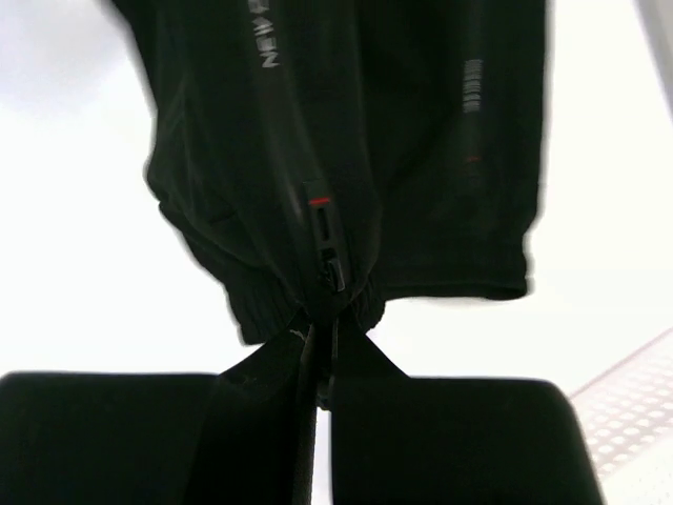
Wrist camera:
depth to point <603, 291> - 0.33 m
depth gap point <574, 351> vs point <9, 296> - 0.09 m
point <180, 293> camera depth - 0.27 m
point <410, 410> depth value - 0.03 m
